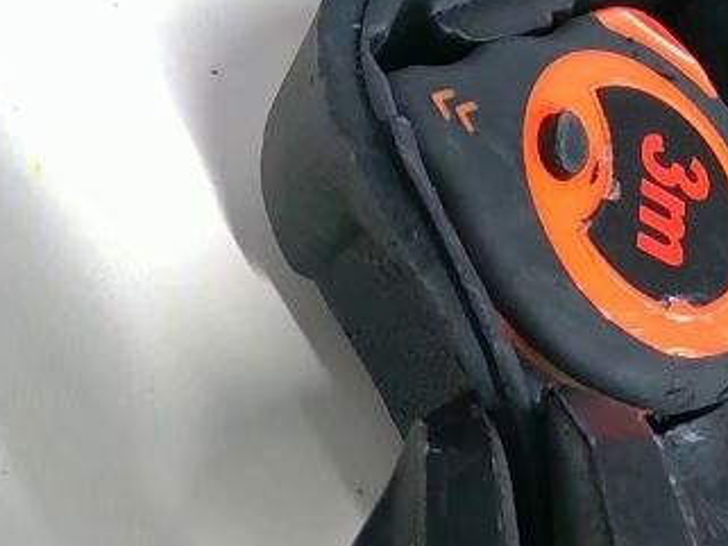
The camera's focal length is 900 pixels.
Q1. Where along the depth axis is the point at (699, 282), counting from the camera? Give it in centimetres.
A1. approximately 11.0 cm

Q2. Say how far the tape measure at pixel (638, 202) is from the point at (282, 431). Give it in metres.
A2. approximately 0.054 m

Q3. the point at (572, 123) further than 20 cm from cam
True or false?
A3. false

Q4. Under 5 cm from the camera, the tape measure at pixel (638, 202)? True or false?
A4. false

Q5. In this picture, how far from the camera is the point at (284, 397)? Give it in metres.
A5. approximately 0.119 m

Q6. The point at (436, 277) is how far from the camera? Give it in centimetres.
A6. approximately 9.6 cm

